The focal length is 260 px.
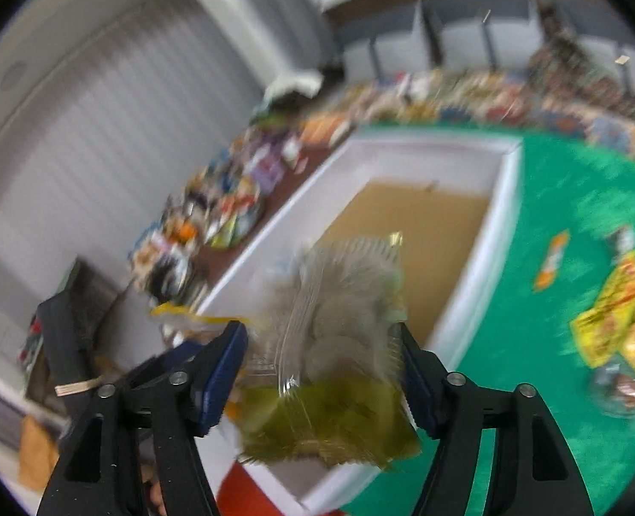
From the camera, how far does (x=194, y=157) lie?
2.380m

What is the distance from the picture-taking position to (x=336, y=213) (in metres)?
0.496

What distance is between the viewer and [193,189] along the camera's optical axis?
1.043 m

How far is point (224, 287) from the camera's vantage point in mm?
385

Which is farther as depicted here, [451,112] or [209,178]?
[209,178]

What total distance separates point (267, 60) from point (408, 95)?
1066 millimetres

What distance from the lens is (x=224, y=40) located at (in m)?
1.993

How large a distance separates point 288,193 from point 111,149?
2.258m

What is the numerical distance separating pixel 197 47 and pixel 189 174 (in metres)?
1.421

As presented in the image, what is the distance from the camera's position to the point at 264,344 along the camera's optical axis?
0.105m

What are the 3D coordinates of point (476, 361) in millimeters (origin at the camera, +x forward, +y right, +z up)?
(231, 171, -111)

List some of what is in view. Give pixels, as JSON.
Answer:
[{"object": "clear packet", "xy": [329, 316]}]

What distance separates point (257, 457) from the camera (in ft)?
0.261

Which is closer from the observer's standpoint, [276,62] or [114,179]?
[276,62]

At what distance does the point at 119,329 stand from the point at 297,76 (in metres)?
2.646

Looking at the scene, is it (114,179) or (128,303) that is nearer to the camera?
(114,179)

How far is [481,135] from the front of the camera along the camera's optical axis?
442 mm

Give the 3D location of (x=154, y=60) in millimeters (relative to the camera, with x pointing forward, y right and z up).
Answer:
(1665, -1596, 1946)
